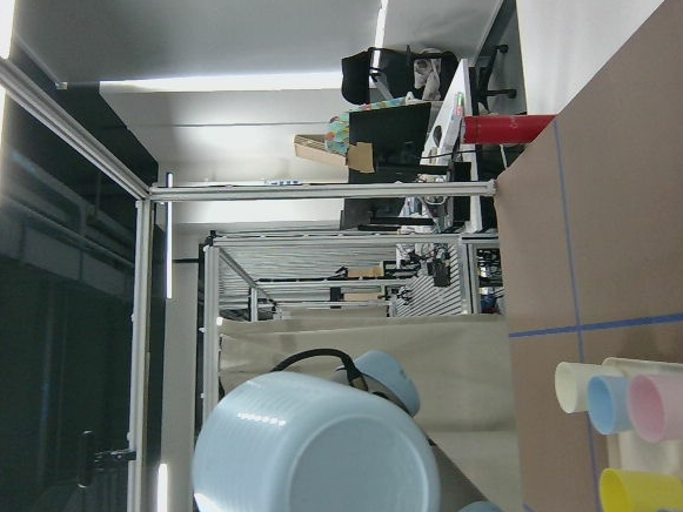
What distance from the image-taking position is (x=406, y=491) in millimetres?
175

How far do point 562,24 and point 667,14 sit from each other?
0.578 m

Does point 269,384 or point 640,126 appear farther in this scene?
point 640,126

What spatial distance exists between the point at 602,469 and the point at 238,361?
127.5cm

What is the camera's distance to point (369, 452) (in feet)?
0.583

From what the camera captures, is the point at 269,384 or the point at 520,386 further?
the point at 520,386

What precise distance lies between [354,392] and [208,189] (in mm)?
1284

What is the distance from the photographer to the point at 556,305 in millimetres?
1065

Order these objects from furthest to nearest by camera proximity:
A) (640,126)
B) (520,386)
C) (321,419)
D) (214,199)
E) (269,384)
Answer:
(214,199), (520,386), (640,126), (269,384), (321,419)

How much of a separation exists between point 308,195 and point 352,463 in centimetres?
124.3

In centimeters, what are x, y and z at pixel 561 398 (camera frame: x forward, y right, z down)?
(85.4, 34.3, 22.3)

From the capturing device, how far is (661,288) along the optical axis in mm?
725

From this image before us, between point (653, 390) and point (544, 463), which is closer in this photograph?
point (653, 390)

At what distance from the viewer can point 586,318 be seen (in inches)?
37.12

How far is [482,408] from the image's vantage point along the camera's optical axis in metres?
1.895

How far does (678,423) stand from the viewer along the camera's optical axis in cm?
58.3

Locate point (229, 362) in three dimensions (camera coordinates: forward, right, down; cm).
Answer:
(189.6, -39.1, 37.3)

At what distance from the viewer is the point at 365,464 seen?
17.7 cm

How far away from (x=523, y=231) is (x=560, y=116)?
0.293 metres

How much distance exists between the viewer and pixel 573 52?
1.185m

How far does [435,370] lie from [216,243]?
0.926 meters

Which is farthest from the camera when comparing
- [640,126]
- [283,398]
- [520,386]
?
[520,386]

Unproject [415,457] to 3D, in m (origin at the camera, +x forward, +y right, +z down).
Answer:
(0.176, 0.024, 0.065)
